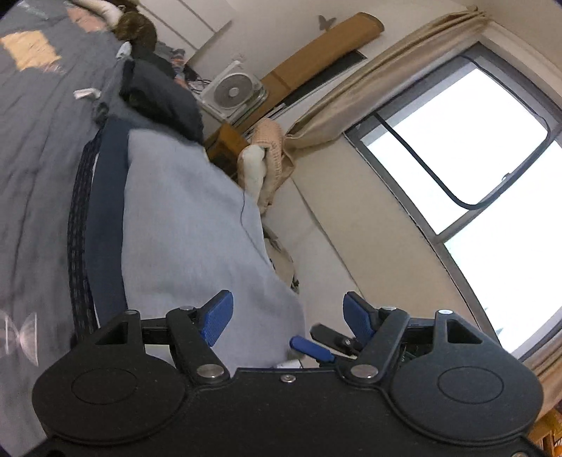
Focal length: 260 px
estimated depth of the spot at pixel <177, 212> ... 26.3 cm
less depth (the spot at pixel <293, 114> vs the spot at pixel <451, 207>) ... the spot at pixel <451, 207>
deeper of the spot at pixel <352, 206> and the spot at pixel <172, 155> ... the spot at pixel <352, 206>
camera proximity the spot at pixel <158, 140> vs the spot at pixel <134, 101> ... the spot at pixel <158, 140>
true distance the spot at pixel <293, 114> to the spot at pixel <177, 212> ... 144.5 cm
